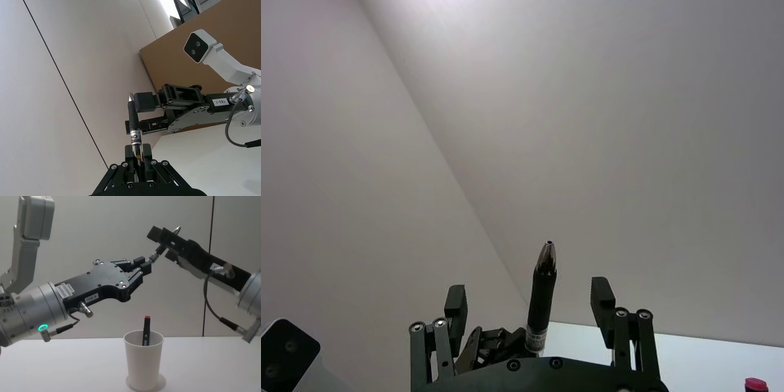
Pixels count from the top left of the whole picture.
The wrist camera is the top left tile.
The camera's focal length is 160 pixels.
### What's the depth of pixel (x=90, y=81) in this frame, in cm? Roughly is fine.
Its depth is about 62 cm.

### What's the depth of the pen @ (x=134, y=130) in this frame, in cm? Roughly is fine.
Its depth is about 17 cm.

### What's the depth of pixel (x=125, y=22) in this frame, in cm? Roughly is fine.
Its depth is about 94 cm.

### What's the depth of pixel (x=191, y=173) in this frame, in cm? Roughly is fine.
Its depth is about 54 cm.

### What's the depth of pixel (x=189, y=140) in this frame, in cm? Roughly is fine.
Its depth is about 77 cm.

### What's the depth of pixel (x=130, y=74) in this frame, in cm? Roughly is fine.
Its depth is about 85 cm.

